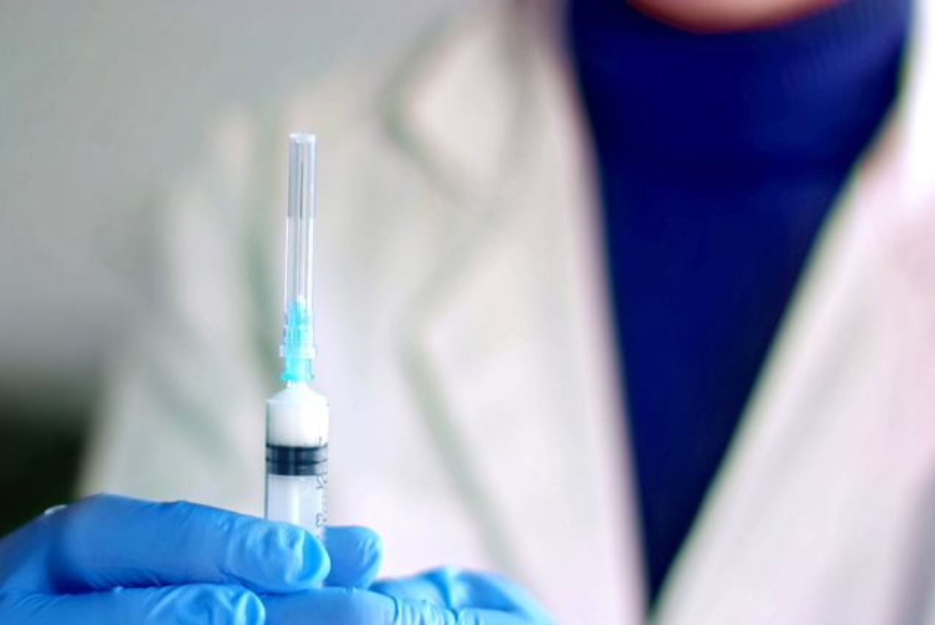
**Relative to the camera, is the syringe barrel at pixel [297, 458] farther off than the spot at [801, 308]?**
no

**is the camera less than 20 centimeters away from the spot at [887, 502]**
no

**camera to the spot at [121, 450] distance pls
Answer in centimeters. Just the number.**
42.1

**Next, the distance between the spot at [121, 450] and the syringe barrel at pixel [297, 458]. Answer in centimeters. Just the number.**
11.9

